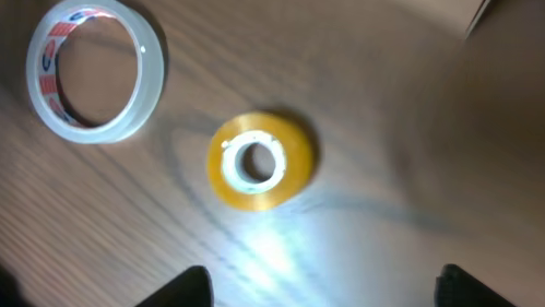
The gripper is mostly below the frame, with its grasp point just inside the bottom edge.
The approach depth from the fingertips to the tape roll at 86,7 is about 0.171 m.
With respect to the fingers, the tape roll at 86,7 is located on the left.
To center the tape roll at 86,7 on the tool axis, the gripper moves 0.151 m to the left and 0.070 m up.
